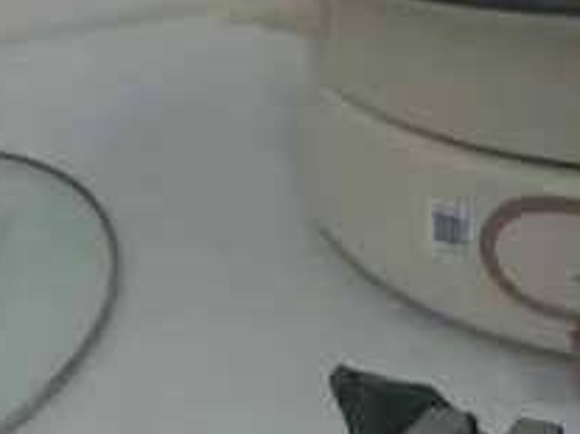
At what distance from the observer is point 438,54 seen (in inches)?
13.03

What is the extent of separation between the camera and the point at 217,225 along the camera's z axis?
47.8 cm

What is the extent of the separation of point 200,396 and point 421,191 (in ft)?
0.394

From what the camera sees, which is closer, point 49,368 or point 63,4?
point 49,368

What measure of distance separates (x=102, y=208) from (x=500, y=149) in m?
0.233

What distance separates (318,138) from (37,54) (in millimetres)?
323

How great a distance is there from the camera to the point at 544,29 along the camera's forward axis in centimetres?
30.1

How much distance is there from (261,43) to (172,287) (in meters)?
0.272

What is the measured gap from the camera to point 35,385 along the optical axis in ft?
1.264

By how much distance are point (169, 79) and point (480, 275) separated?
310 millimetres

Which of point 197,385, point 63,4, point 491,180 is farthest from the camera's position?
point 63,4

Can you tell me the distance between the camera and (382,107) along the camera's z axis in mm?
368

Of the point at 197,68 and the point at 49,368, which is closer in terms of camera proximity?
the point at 49,368

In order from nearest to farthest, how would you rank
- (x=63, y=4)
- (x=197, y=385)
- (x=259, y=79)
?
(x=197, y=385)
(x=259, y=79)
(x=63, y=4)

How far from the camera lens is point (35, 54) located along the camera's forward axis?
0.665 metres

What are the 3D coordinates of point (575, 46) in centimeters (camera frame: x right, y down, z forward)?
(8.7, -5.4, 30.4)

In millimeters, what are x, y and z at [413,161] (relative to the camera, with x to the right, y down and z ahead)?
(45, -22, 367)

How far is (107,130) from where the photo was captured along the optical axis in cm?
56.7

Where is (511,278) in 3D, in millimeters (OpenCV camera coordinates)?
(80, 22, 367)

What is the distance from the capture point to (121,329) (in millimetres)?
414

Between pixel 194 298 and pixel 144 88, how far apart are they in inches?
8.93

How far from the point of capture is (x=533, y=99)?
0.322 meters

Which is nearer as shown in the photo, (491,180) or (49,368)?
(491,180)
